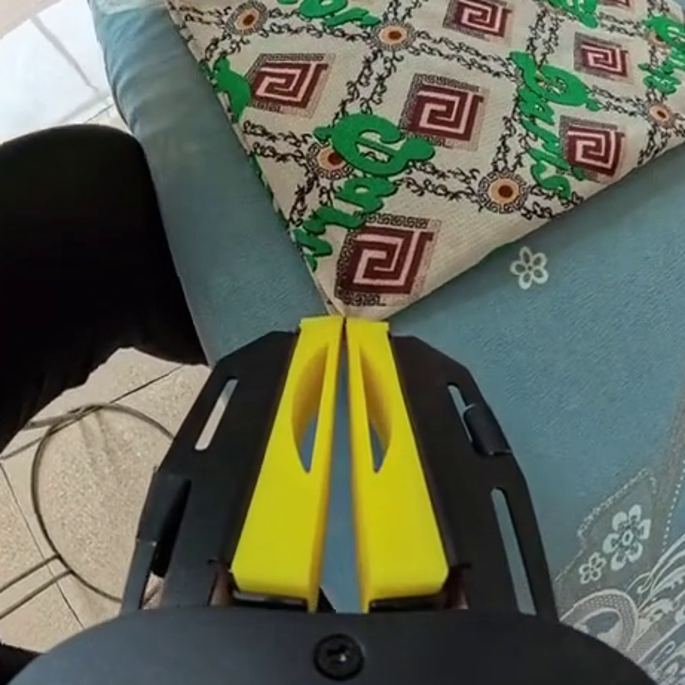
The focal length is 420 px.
1. So how far away from us is the spot at pixel (650, 94) in this picture? No need to be exact.
0.23 m
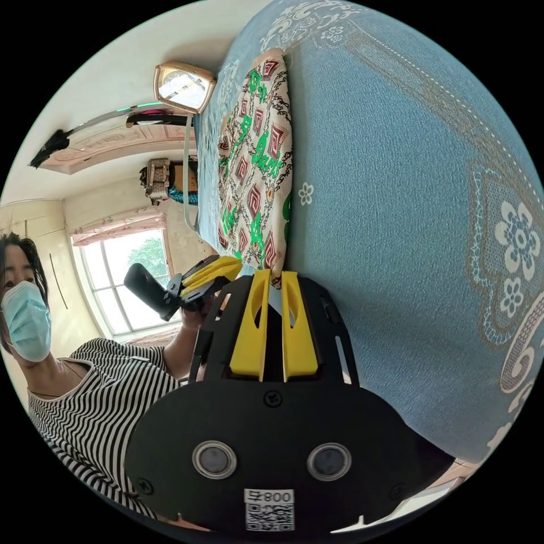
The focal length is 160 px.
2. So how far away from us is the spot at pixel (378, 209) in this picture? No need to be exact.
0.10 m
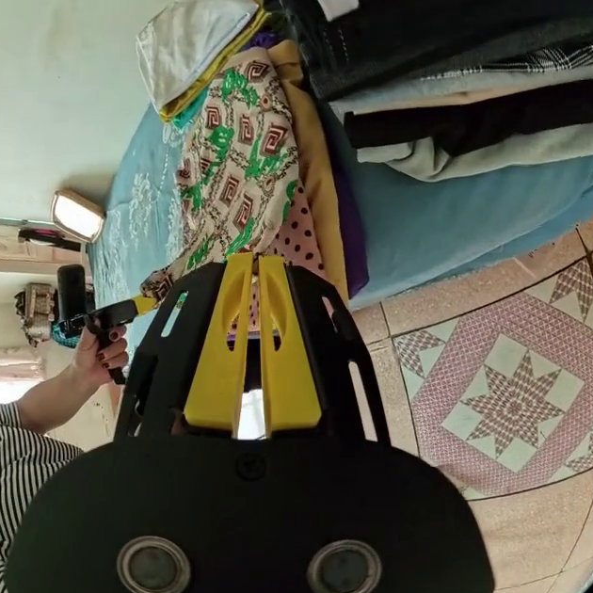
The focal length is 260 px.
3. So how far away from us is the spot at pixel (109, 121) in this picture? No need to be exact.
0.87 m
